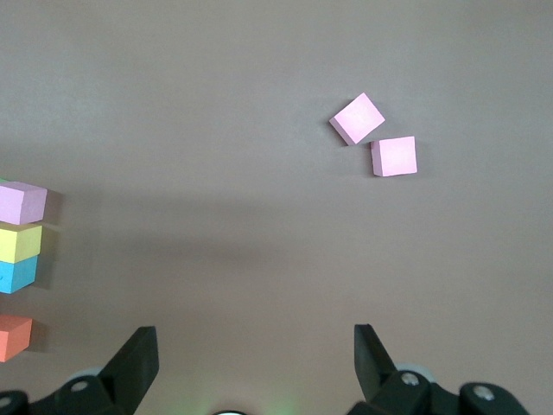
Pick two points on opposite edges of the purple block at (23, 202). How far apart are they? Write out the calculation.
Actual size ≈ 7.4 cm
Endpoints: (23, 183), (23, 224)
Size in the image = 224 - 183 = 41 px
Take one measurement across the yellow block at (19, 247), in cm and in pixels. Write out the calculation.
Actual size ≈ 6.8 cm
Endpoints: (19, 261), (21, 225)
Size in the image = √((21 - 19)² + (261 - 225)²) = 36 px
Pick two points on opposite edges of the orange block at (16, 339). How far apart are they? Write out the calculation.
Actual size ≈ 7.2 cm
Endpoints: (16, 316), (16, 354)
Size in the image = 354 - 316 = 38 px
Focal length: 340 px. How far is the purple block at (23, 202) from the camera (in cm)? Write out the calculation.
Depth = focal length × actual size / size in the image = 340 × 7.4 / 41 = 61.4 cm
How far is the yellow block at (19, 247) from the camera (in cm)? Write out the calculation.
Depth = focal length × actual size / size in the image = 340 × 6.8 / 36 = 64.2 cm
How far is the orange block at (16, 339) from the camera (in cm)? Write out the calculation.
Depth = focal length × actual size / size in the image = 340 × 7.2 / 38 = 64.4 cm
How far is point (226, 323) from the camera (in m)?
0.672
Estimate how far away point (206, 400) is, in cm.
69.7
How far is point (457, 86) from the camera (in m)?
0.597
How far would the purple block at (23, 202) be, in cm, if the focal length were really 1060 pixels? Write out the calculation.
Depth = focal length × actual size / size in the image = 1060 × 7.4 / 41 = 191.3 cm
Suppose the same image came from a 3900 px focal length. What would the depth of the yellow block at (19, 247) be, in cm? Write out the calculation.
Depth = focal length × actual size / size in the image = 3900 × 6.8 / 36 = 736.7 cm
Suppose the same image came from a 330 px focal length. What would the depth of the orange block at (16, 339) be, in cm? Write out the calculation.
Depth = focal length × actual size / size in the image = 330 × 7.2 / 38 = 62.5 cm
